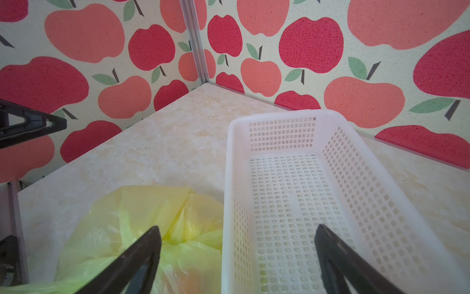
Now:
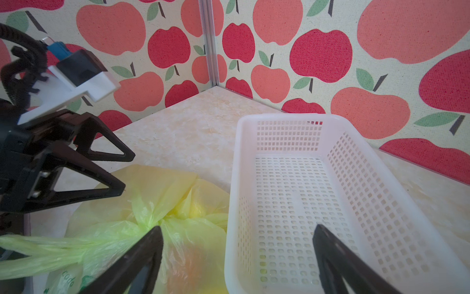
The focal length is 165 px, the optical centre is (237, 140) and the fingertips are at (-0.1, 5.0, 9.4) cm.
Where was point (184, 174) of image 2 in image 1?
[176, 191]
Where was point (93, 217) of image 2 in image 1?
[82, 252]
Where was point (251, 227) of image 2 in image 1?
[249, 236]
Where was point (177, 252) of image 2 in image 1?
[171, 285]
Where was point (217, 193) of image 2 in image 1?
[210, 207]
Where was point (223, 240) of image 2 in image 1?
[218, 263]
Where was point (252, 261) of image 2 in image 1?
[251, 272]
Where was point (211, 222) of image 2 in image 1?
[205, 244]
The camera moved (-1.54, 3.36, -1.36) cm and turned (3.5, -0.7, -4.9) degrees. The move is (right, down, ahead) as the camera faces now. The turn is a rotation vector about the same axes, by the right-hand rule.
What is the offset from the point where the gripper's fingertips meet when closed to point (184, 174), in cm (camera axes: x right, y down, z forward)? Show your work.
In image 1: (176, 191)
Lens distortion: small
Corrected for the turn = (176, 191) rotated by (-3.5, 0.7, 4.9) degrees = (172, 197)
Disparity in y = 197 - 174 = 23 px
Pixels from centre = 197 - 140 = 57 px
Depth = (focal length * move down - pixels from centre * move ahead) / disparity = (165 * 3.36 - 57 * (-1.36)) / 23 = (554.4 - (-77.52)) / 23 = 631.92 / 23 = 27.5 cm
Right of the camera ~ -8.8 cm
Down from the camera ~ 5.4 cm
From the fingertips = (right, down, depth) - fingertips = (-8.8, 5.4, 27.5) - (-0.1, 5.0, 9.4) = (-8.7, 0.4, 18.1) cm
Between the fingers? no
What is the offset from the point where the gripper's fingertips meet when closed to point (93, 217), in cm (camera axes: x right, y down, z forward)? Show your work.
In image 1: (82, 252)
Lens distortion: small
Corrected for the turn = (82, 252) rotated by (-3.5, 0.7, 4.9) degrees = (70, 252)
Disparity in y = 252 - 217 = 35 px
Pixels from centre = 252 - 140 = 112 px
Depth = (focal length * move down - pixels from centre * move ahead) / disparity = (165 * 3.36 - 112 * (-1.36)) / 35 = (554.4 - (-152.32)) / 35 = 706.72 / 35 = 20.2 cm
Right of the camera ~ -17.8 cm
Down from the camera ~ 8.9 cm
From the fingertips = (right, down, depth) - fingertips = (-17.8, 8.9, 20.2) - (-0.1, 5.0, 9.4) = (-17.7, 3.9, 10.8) cm
Between the fingers? no
